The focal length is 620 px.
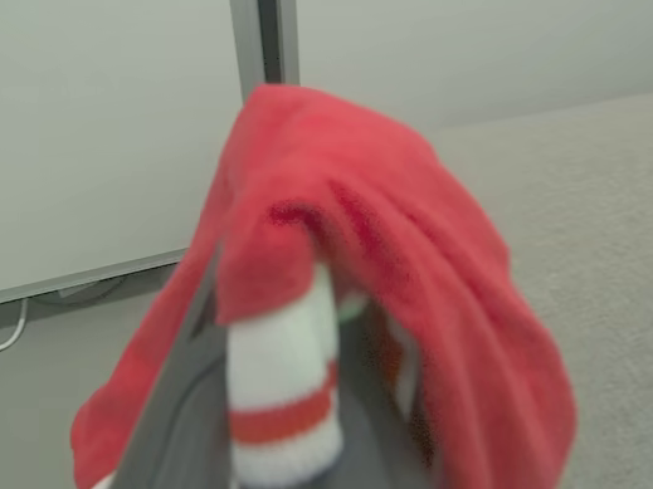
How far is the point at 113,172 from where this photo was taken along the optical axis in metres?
0.732

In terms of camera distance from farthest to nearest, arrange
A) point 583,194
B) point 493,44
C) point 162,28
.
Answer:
point 493,44 → point 162,28 → point 583,194

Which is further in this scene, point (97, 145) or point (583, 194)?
point (97, 145)

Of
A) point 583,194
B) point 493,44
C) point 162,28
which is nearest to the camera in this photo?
point 583,194

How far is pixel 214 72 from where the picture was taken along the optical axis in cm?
69.8

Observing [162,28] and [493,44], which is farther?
[493,44]

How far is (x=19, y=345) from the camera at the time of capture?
810mm

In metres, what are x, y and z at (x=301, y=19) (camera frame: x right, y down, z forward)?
(-0.030, -0.259, 0.695)

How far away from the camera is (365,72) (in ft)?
2.494

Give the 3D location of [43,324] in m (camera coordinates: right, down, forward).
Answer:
(-0.397, 0.113, 0.836)

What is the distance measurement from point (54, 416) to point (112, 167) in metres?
0.306

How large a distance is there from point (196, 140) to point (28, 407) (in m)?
0.385

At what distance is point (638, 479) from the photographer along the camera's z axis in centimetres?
24.6

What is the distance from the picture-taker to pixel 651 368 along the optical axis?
28.4cm

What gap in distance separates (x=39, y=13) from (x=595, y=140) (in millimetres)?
533

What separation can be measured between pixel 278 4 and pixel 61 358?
1.723ft

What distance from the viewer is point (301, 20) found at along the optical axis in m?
0.695

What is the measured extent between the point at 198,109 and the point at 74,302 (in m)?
0.359

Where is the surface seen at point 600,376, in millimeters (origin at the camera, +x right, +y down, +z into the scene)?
(120, 58, 283)

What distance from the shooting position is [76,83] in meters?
0.652

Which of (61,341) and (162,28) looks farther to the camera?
(61,341)

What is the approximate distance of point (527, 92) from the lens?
2.789 ft

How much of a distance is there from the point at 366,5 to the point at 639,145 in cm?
37.8
